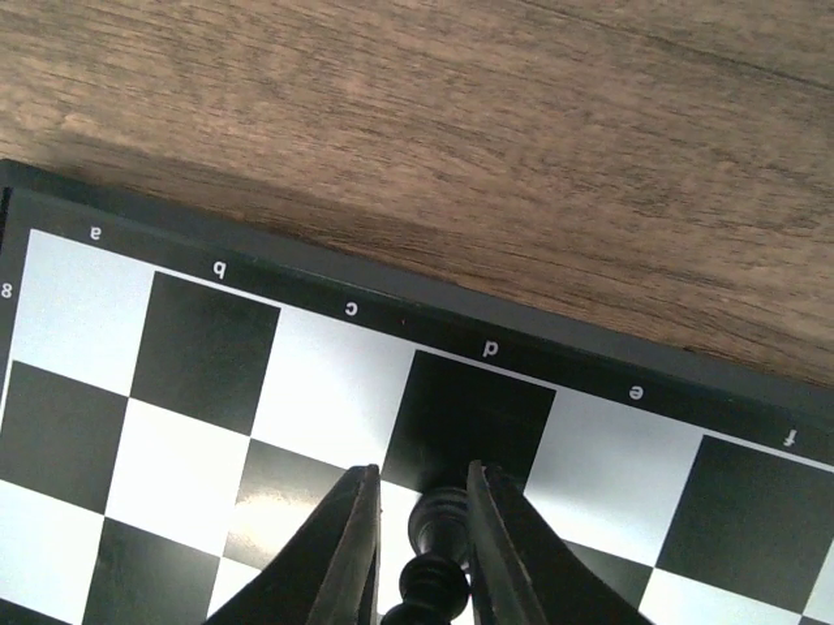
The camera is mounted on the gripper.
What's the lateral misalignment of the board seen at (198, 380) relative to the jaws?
left by 0.052 m

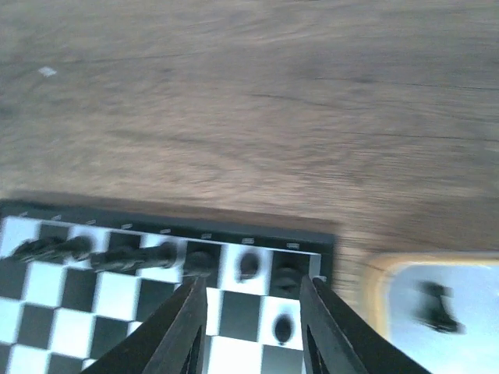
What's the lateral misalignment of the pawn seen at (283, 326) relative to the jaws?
right by 0.021 m

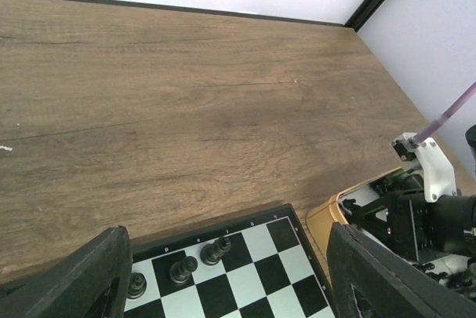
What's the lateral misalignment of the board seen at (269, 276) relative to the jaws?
right by 0.040 m

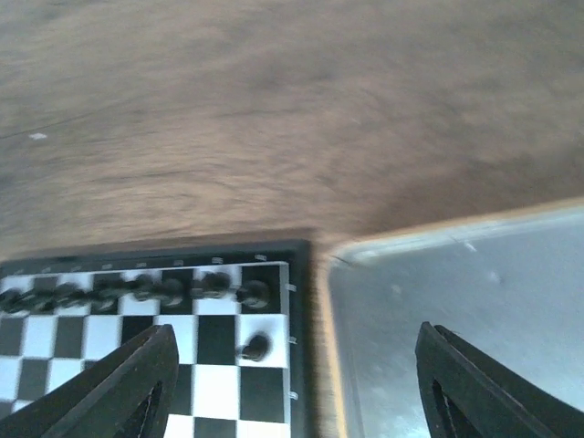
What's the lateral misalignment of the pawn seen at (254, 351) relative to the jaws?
left by 0.025 m

